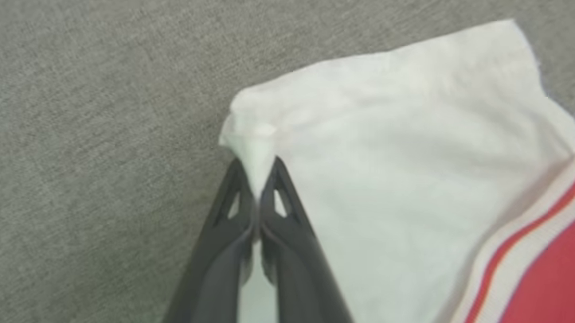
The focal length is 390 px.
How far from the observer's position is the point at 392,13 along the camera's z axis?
0.140 metres

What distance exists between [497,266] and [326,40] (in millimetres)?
94

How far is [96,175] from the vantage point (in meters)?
0.124

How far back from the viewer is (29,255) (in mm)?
120

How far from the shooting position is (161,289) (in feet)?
0.409

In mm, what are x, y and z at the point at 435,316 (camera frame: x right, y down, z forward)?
(47, 50, 132)

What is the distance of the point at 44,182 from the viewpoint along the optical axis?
0.122 m

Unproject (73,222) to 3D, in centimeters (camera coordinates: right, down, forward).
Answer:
(-7.1, 2.0, 12.2)

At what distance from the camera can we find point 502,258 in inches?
5.32

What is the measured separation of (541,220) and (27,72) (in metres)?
0.182

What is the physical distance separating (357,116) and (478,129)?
4.0cm

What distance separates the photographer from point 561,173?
138 mm

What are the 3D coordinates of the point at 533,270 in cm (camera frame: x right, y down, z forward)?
(8.1, 3.6, 13.8)

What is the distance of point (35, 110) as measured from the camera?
0.404 ft

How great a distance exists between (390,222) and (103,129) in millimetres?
102

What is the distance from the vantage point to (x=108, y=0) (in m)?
0.130

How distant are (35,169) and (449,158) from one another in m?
0.140

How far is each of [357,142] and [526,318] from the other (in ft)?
0.266
